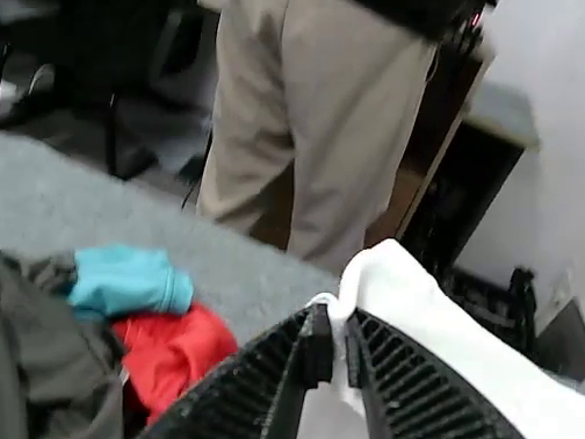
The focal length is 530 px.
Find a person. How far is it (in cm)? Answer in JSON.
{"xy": [315, 103], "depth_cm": 74.6}
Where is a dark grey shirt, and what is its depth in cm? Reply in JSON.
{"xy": [47, 369], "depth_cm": 41.8}
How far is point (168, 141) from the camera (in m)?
1.82
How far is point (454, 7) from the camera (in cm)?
70.4
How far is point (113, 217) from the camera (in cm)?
67.1
